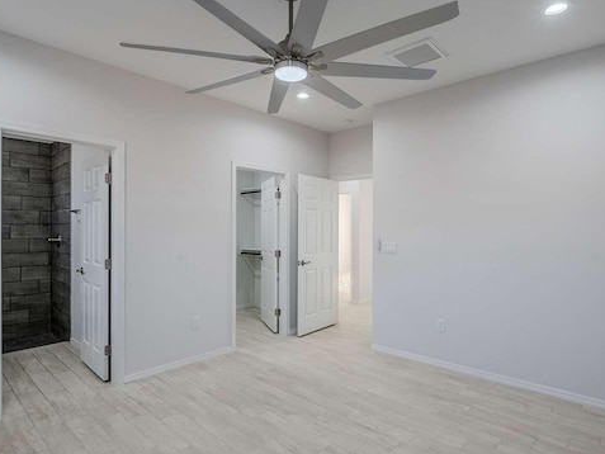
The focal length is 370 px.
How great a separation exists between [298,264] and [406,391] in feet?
6.78

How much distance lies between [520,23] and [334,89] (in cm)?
149

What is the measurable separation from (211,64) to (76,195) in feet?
7.18

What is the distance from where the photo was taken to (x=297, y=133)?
16.2 feet

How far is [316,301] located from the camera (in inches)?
197

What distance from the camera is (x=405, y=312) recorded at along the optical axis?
13.0ft

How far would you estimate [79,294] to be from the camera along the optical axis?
405 cm

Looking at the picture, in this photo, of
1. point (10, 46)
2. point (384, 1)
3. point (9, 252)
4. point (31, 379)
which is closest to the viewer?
point (384, 1)

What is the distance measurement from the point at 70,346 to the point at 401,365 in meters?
3.72

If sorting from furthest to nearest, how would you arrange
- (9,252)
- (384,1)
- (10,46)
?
(9,252), (10,46), (384,1)

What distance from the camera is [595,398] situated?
2875 mm

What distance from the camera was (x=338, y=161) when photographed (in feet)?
17.7

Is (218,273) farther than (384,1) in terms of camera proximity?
Yes

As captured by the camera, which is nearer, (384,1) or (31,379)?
(384,1)

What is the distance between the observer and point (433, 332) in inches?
148

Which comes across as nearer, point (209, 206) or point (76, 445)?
point (76, 445)

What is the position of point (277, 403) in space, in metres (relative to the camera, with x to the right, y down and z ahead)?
(-0.20, 1.40, 2.94)

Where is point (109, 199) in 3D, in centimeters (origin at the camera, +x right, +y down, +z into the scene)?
(-172, -24, 335)

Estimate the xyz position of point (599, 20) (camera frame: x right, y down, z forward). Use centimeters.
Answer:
(202, -140, 251)

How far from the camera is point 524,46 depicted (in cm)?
286

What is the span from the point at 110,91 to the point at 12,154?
90.3 inches

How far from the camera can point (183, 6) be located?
2.39 meters

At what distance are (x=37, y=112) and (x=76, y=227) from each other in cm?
160
